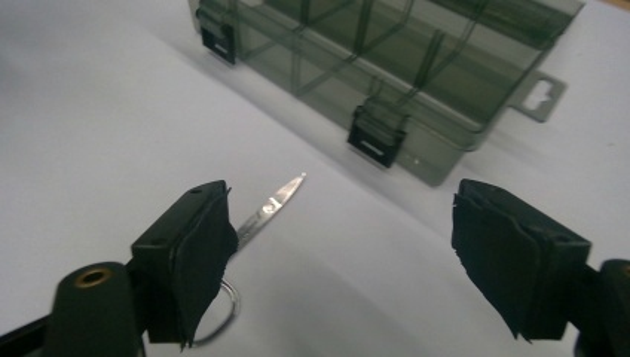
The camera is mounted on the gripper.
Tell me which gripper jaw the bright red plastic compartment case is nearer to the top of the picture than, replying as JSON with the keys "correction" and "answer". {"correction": "The compartment case is a see-through grey-green, not bright red.", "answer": "both jaws"}
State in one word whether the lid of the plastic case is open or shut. Shut
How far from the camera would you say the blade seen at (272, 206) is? 5.9 in.
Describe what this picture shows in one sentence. Two dark gripper jaws are spread apart above a white surface, with a small pair of metal scissors partly hidden behind the left jaw and a translucent compartment case with black latches at the top.
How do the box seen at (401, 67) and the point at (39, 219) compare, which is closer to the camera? The point at (39, 219).
